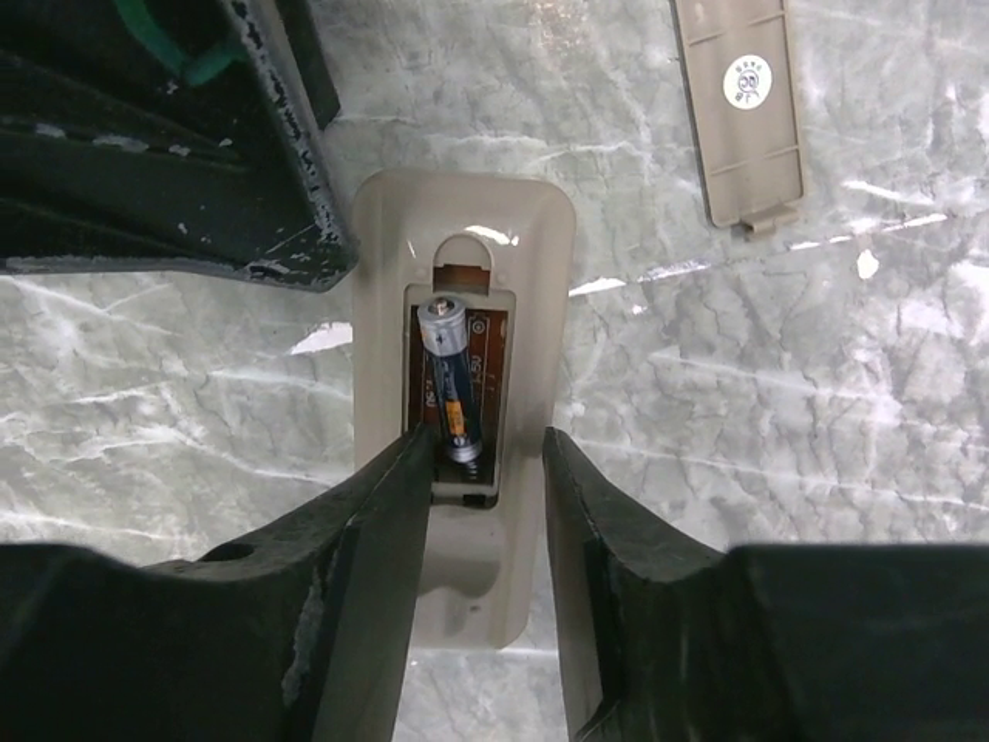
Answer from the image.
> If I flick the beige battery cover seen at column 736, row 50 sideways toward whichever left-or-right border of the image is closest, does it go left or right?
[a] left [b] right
b
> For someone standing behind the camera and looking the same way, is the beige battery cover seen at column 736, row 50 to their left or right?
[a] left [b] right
b
